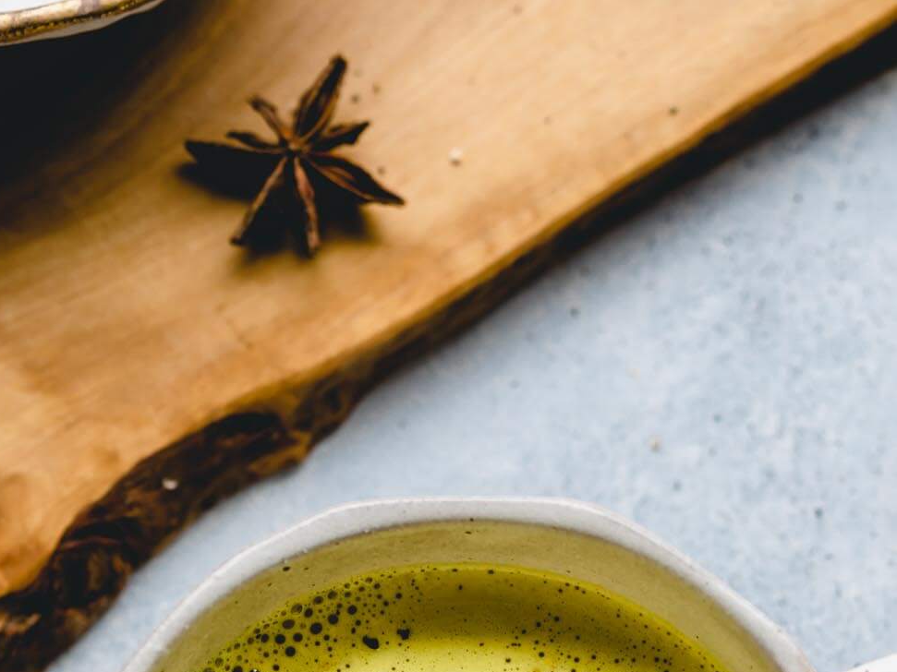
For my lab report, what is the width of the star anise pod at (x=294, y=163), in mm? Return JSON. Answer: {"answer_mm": 21}
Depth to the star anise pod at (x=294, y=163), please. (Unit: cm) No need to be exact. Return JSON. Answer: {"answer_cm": 34}
